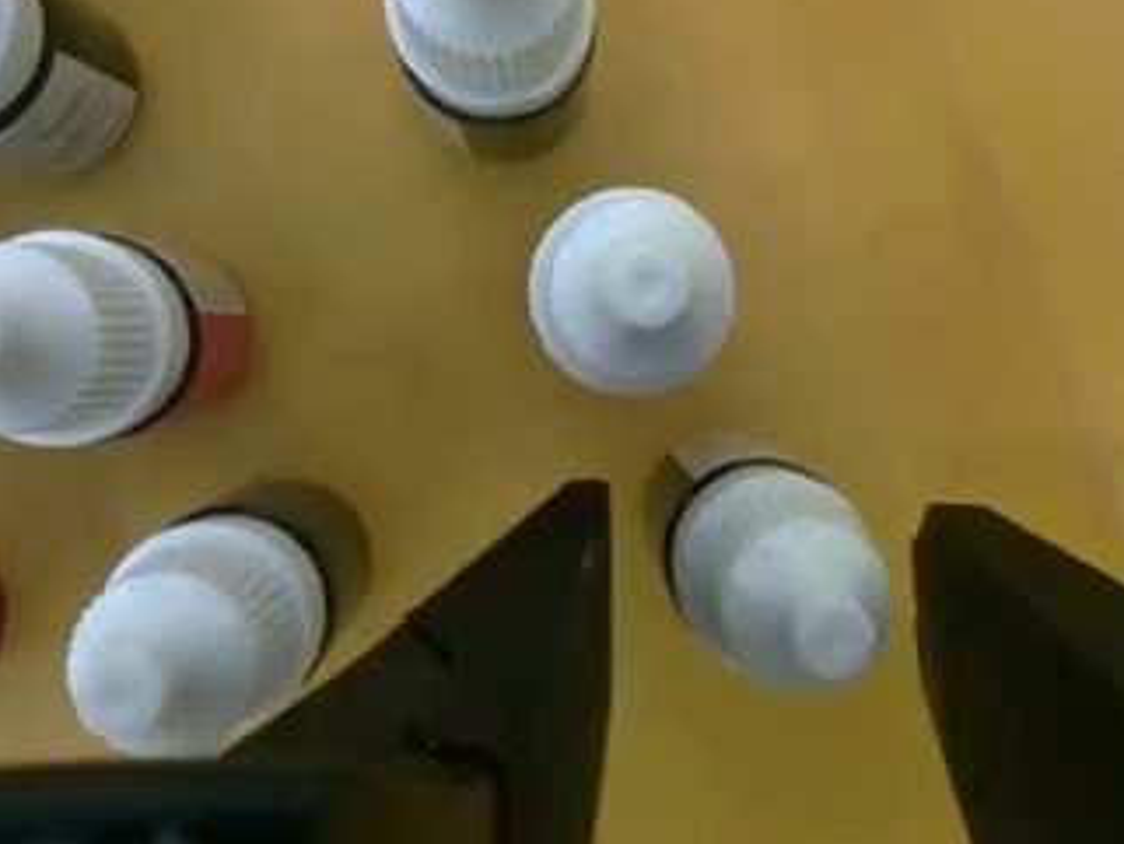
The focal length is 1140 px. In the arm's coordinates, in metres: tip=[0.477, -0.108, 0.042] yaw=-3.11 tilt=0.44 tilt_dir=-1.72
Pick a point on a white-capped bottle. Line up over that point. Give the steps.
White-capped bottle: pixel (768, 569)
Where the gripper would land: (779, 538)
Gap right in the picture ≈ -0.005 m
Gap up in the picture ≈ 0.000 m
Picture right, in the arm's axes = (cos(yaw), sin(yaw)) = (cos(-3.11), sin(-3.11)) = (-1.000, -0.032)
Picture up, in the arm's axes = (-sin(yaw), cos(yaw)) = (0.032, -1.000)
Move = gap right × picture right + gap up × picture up = -0.005 × (-1.000, -0.032) + 0.000 × (0.032, -1.000) = (0.005, 0.000) m
Target = tip + move = (0.477, -0.108) + (0.005, 0.000) = (0.482, -0.108) m
Length of the move = √(0.005² + 0.000²) = 0.005 m
Lined up before moving (within 0.02 m)? 0.005 < 0.02, so yes
